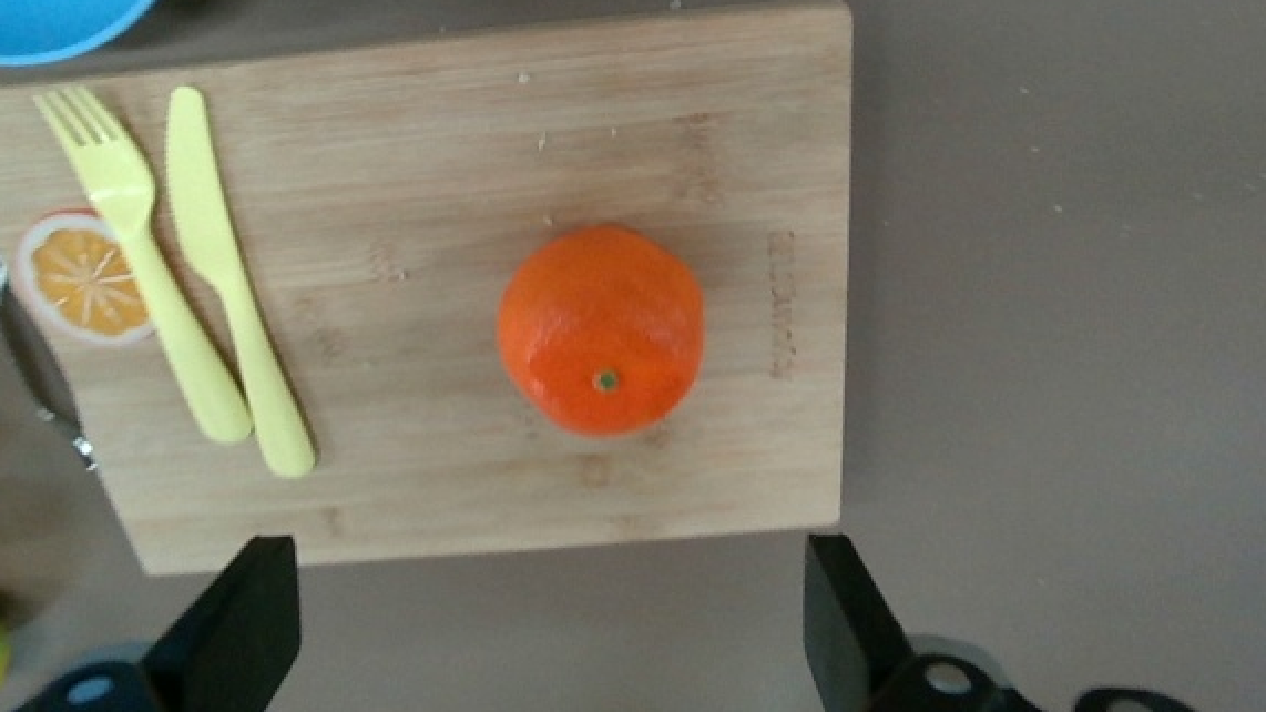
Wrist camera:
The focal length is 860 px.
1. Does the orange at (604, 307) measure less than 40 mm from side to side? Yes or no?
no
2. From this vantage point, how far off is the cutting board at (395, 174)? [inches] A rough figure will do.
13 in
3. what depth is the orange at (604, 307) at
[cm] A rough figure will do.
29 cm
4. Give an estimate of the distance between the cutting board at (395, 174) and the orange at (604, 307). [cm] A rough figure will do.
10 cm
